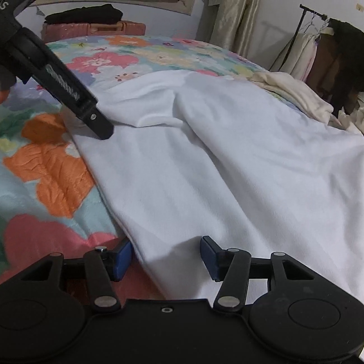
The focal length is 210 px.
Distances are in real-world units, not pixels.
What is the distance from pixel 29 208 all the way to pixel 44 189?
0.076 feet

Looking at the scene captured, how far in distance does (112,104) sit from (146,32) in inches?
48.69

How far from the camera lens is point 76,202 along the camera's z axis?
0.457 ft

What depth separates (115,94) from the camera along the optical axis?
0.250 meters

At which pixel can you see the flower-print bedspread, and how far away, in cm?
(52, 168), 15.4 cm

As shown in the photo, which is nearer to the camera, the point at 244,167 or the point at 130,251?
the point at 130,251

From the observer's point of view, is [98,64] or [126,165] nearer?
[126,165]

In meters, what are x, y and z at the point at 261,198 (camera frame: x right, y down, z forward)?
(0.062, 0.012, 0.156)

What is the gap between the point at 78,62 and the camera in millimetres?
356

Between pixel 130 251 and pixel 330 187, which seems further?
pixel 330 187

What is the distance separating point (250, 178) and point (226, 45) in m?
1.416

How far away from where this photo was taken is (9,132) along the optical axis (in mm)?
169

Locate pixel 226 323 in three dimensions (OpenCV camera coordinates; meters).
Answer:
(0.013, 0.039, 0.047)

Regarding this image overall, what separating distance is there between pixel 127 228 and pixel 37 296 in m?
0.079

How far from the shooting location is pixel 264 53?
131.3 centimetres

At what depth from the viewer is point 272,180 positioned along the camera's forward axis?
0.590ft

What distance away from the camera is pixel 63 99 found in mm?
128

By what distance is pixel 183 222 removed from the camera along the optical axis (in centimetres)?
13.8

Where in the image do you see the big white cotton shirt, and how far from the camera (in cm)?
[226, 168], 17.6 cm
